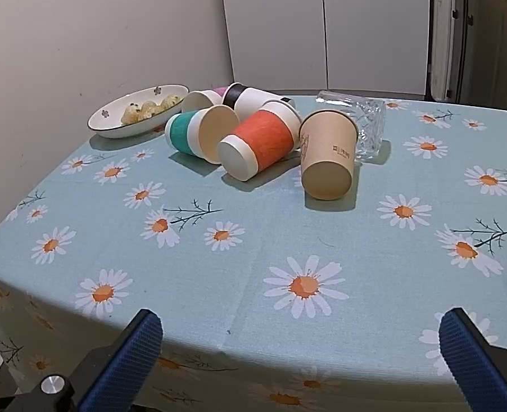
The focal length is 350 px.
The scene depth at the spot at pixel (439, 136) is 437 millimeters.
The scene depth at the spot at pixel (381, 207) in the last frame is 334 millimeters.
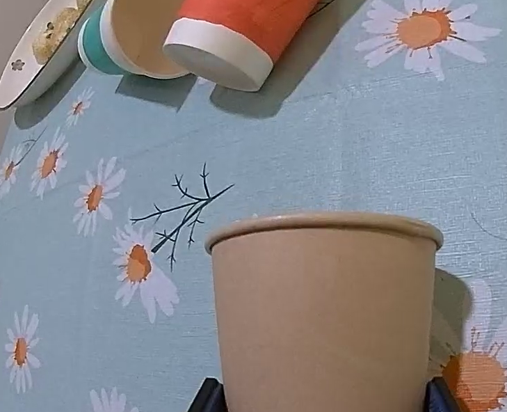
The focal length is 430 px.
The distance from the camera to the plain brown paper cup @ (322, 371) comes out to 90 millimeters.
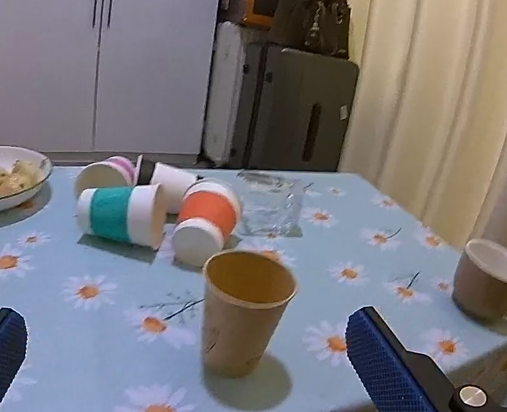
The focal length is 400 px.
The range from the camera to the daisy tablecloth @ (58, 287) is 353 millimeters.
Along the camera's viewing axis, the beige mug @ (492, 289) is 406 millimeters out.
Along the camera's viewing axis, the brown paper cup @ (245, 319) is 271 millimeters out.
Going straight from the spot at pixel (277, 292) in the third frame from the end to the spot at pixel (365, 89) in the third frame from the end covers 1589 millimeters.
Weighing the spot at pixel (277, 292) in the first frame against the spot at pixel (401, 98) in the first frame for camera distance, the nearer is the spot at pixel (277, 292) in the first frame.
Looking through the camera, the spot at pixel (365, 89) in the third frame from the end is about 1612 millimeters away.
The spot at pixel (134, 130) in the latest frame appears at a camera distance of 1717 millimeters.
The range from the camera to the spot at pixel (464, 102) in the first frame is 1055 millimeters.
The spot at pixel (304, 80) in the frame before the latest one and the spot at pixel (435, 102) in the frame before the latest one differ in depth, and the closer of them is the spot at pixel (435, 102) in the frame before the latest one.
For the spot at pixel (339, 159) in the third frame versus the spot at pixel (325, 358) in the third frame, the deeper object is the spot at pixel (339, 159) in the third frame.
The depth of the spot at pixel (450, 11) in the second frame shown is 176 millimeters.
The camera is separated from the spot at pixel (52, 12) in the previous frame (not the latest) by 487 millimeters.
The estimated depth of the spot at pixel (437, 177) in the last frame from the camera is 1161 millimeters.
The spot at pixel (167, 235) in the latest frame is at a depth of 487 millimeters.
